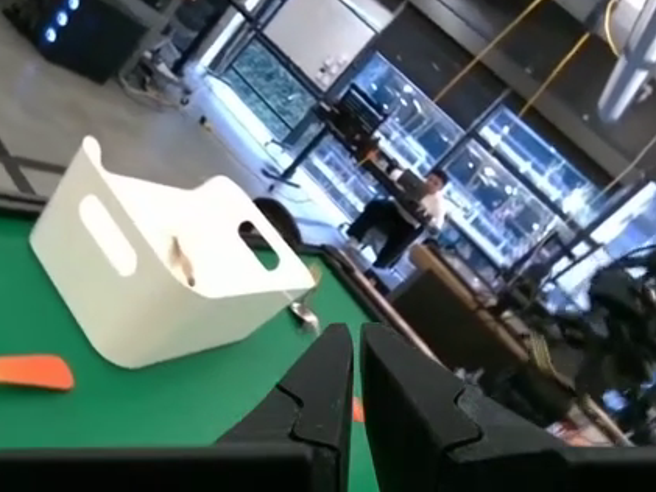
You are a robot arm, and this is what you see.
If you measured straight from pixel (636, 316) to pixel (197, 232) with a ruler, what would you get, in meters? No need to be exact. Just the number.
0.46
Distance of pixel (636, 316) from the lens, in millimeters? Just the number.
537
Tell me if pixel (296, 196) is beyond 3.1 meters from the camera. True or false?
True
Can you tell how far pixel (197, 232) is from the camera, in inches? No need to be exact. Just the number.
19
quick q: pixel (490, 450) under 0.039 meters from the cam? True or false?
False
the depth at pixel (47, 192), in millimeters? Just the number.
1974
